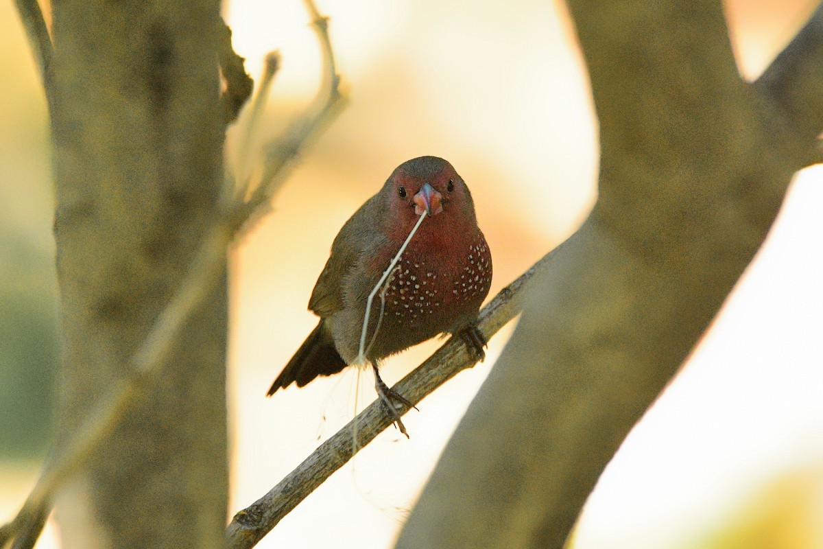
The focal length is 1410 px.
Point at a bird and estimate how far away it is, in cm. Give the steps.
Pixel: (410, 287)
Edge pixels: (271, 393), (464, 181)
Apparent size = sqrt((464 - 271)^2 + (393 - 181)^2) = 287 px
True size ≈ 8.5 cm
Depth = focal length * true size / apparent size = 1410 * 8.5 / 287 = 41.8 cm
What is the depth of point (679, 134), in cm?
22.8
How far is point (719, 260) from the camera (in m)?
0.231
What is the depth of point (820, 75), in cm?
23.5
